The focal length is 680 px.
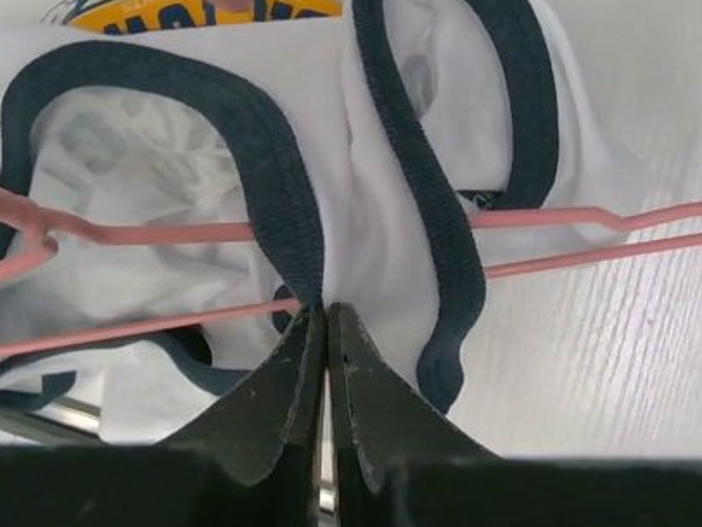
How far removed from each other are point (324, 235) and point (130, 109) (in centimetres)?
13.3

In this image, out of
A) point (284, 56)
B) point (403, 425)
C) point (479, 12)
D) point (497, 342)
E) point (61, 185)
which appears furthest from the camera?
point (497, 342)

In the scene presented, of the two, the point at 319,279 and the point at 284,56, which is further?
the point at 284,56

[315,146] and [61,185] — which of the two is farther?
[61,185]

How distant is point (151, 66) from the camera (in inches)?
7.92

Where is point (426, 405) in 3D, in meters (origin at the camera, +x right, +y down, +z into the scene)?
(0.010, 0.019, 0.091)

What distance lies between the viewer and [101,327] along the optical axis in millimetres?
294

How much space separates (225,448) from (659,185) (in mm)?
272

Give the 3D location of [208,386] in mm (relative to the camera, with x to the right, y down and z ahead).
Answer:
(-60, 52, 289)

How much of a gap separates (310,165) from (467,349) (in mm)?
182

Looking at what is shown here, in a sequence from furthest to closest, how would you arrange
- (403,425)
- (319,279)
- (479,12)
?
(479,12) → (319,279) → (403,425)

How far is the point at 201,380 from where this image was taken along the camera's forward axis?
289 mm

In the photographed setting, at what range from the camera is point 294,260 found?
15.3cm

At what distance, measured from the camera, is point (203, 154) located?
256mm

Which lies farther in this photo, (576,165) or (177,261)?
(177,261)

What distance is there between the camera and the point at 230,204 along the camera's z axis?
0.26 metres

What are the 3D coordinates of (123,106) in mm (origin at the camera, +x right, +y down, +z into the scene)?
(-85, -59, 250)

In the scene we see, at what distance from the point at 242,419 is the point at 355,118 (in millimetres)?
98

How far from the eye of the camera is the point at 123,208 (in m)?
0.26

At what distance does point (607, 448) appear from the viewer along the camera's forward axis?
1.028 ft

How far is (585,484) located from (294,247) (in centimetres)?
12.3

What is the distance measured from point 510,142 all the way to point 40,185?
183mm

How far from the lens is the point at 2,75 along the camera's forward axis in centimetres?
26.1
